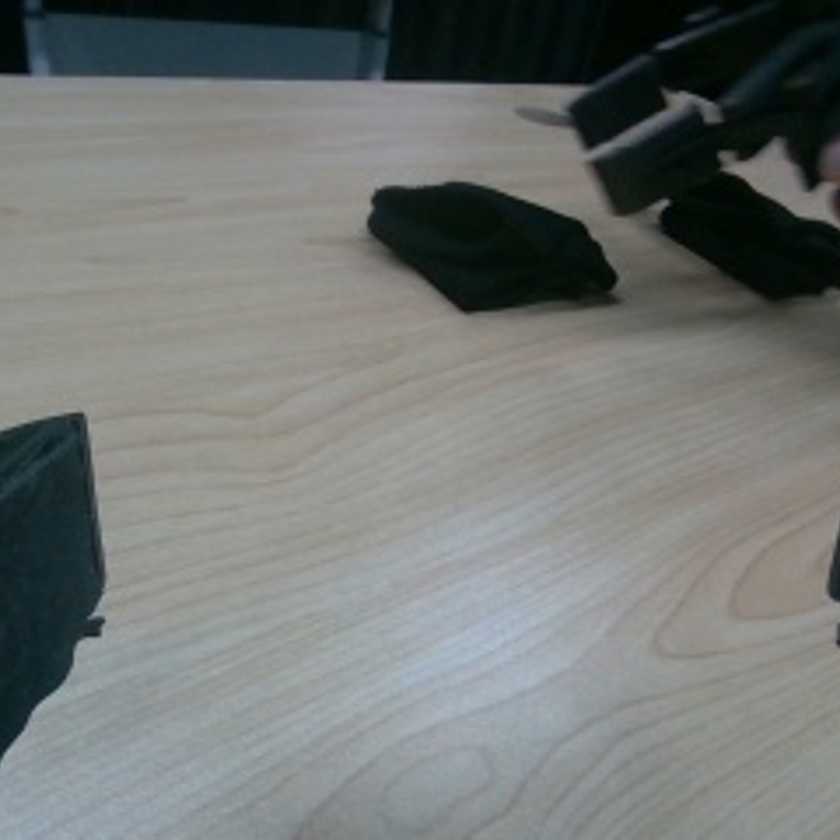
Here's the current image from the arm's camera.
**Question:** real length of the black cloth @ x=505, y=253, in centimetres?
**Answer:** 8.9

